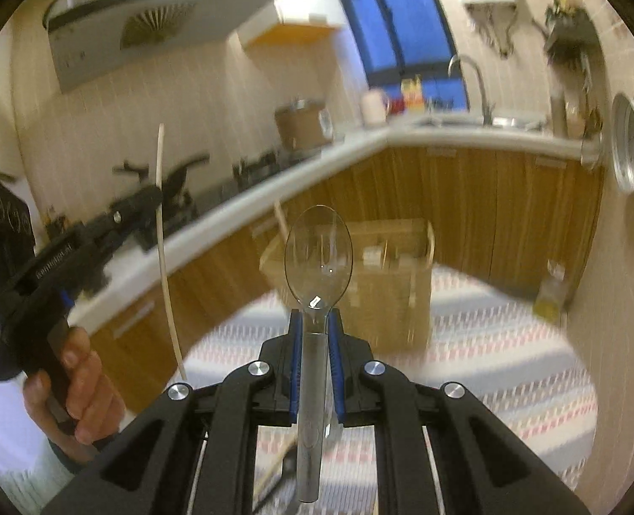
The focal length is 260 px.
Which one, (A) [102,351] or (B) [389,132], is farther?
(B) [389,132]

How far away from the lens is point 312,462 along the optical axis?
0.324 ft

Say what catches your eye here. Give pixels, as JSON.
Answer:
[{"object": "clear spoon", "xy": [317, 256]}]

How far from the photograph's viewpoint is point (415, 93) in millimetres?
1365

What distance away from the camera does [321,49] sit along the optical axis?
1.302 m

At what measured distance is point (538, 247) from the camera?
2.819 feet

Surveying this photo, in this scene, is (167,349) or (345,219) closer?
(167,349)

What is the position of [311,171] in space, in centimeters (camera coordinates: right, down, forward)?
(-1.7, -28.6, 82.8)

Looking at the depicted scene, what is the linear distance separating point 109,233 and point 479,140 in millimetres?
1144

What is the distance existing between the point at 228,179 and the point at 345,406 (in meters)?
1.161

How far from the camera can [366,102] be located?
1385 millimetres

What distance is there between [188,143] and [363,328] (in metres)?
1.148

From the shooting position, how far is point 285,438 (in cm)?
25.1

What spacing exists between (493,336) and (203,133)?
4.279ft

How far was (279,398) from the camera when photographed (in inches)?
2.86

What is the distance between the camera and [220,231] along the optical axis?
2.130ft

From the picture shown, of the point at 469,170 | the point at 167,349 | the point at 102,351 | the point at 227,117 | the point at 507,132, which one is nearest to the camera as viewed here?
the point at 102,351

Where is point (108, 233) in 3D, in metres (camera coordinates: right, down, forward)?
(-0.131, -0.015, 0.124)
